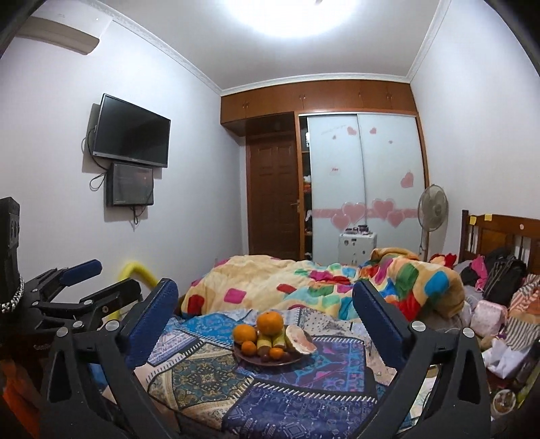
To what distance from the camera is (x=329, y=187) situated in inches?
87.63

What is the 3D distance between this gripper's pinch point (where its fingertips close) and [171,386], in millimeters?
374

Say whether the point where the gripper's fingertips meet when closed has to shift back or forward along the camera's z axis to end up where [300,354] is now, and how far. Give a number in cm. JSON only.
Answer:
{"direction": "forward", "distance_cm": 25.2}

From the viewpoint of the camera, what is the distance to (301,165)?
2.277m

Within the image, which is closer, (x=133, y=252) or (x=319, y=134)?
(x=133, y=252)

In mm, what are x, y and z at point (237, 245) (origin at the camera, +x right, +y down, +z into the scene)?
(-396, 319, 3050)

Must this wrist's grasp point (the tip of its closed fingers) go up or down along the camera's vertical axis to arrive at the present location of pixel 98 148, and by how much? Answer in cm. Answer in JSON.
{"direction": "up", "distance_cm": 49.8}

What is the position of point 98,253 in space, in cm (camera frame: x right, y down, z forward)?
(-105.7, 18.6, 101.4)

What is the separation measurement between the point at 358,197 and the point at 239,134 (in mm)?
2004

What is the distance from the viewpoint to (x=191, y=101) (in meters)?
1.903

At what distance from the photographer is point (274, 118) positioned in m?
2.421

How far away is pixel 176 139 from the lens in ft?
5.753

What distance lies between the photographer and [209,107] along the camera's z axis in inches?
88.84

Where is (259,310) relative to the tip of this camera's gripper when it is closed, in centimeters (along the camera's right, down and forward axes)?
(-2.1, 30.4, 64.2)

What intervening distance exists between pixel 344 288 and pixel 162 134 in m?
1.686

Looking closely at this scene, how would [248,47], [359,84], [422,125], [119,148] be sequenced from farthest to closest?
1. [359,84]
2. [422,125]
3. [248,47]
4. [119,148]

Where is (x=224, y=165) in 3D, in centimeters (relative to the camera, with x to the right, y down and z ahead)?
(-53.1, -78.3, 268.6)

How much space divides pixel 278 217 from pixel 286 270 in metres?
1.883

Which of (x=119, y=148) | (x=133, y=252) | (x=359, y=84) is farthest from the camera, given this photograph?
(x=359, y=84)

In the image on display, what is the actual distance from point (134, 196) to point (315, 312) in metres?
1.325

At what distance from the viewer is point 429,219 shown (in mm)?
1424

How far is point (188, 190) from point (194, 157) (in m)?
0.387

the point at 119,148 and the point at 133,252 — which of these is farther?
the point at 133,252

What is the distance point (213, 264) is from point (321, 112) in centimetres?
221.0

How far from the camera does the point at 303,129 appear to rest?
7.500 ft

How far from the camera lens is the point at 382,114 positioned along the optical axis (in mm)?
1909
